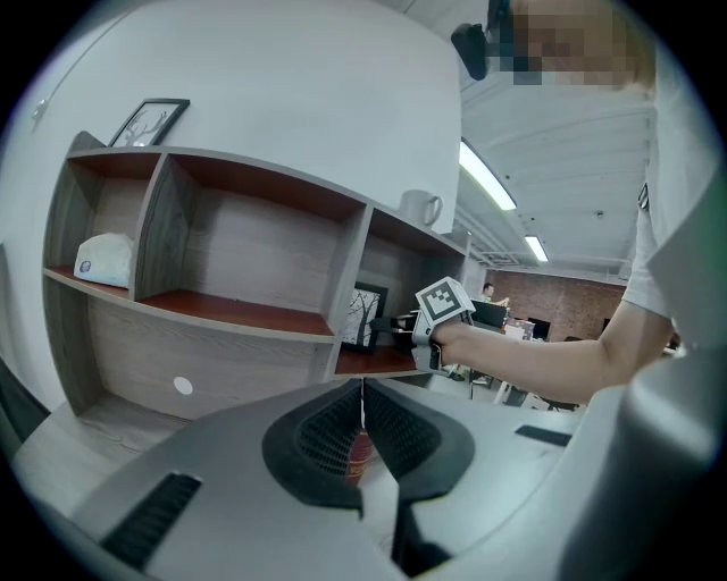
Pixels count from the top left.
Distance of the spot at (372, 356) relative to the spot at (423, 220)?
[A] 26.3 inches
[B] 5.7 inches
[C] 12.2 inches
C
Camera-to-spot at (372, 356) range?
[A] 14.3 inches
[B] 20.5 inches
[C] 29.3 inches
A
The spot at (318, 179) is how far from the camera?
[A] 49.0 inches
[B] 27.0 inches
[C] 14.9 inches
[D] 8.2 inches
D
